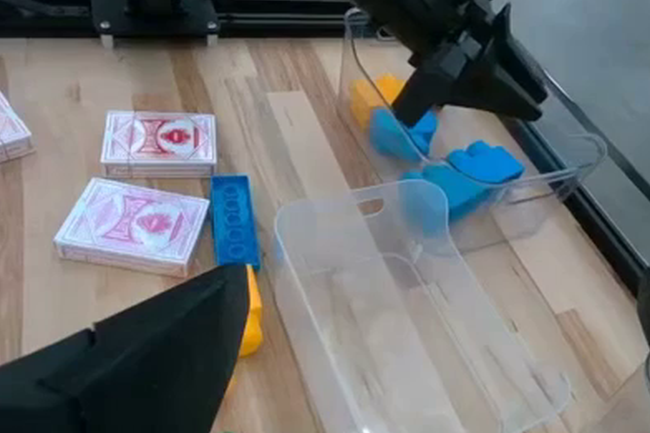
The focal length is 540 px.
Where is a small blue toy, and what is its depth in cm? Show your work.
Position in the image: (232, 199)
Opposite edges: (212, 224), (253, 220)
Size in the image = sqrt((253 - 212)**2 + (224 - 220)**2) = 41 px
True size ~ 3.2 cm
Depth = focal length * true size / size in the image = 540 * 3.2 / 41 = 42.1 cm
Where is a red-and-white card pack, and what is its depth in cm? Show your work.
Position in the image: (133, 224)
Opposite edges: (70, 215), (196, 240)
Size in the image = sqrt((196 - 70)**2 + (240 - 215)**2) = 128 px
True size ~ 9.3 cm
Depth = focal length * true size / size in the image = 540 * 9.3 / 128 = 39.2 cm
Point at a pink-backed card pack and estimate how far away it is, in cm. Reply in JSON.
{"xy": [158, 145], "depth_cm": 46.9}
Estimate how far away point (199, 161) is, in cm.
47.1
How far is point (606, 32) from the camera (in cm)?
314.3
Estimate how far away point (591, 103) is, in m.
2.549
